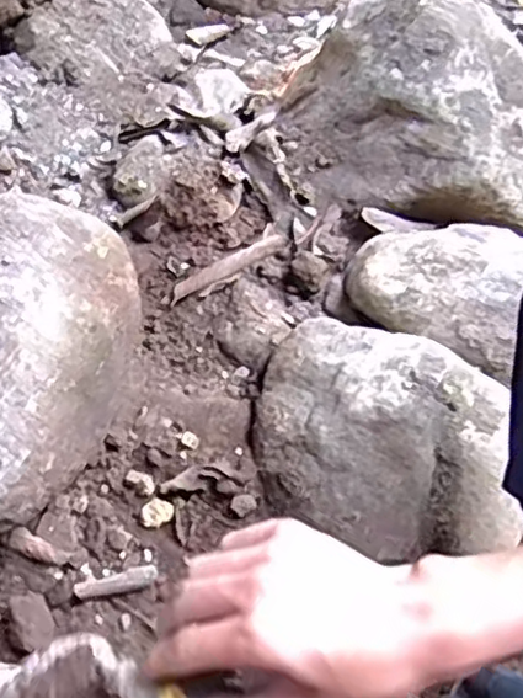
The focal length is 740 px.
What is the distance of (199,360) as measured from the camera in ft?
2.56

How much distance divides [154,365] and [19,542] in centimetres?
21.4

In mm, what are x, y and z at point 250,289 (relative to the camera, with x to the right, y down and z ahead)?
(-13, -66, 811)

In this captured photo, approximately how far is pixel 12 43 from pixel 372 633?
0.75m

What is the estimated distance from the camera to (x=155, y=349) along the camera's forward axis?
78.0cm

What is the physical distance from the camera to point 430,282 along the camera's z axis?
736 mm

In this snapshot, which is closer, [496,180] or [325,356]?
[325,356]

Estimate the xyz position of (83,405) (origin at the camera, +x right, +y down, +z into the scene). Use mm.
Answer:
(-153, 47, 628)

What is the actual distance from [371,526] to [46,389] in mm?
284

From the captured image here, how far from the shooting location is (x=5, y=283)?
0.56 metres

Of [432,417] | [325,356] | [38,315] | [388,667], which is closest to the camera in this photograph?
[388,667]

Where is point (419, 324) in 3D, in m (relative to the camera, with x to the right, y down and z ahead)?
(0.145, -0.027, 0.728)

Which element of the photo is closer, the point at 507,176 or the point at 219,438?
the point at 219,438

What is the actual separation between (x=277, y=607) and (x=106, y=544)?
13.82 inches

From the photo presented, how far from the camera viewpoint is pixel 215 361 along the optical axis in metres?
0.78

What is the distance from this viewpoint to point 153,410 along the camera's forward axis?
0.74m

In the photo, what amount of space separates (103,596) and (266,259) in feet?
1.22

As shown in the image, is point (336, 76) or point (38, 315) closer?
point (38, 315)

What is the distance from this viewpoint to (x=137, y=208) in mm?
742

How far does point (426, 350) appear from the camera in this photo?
667 millimetres

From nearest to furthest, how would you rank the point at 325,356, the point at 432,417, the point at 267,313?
the point at 432,417, the point at 325,356, the point at 267,313

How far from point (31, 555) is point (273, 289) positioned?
14.40 inches

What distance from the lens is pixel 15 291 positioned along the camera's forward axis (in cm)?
55.8
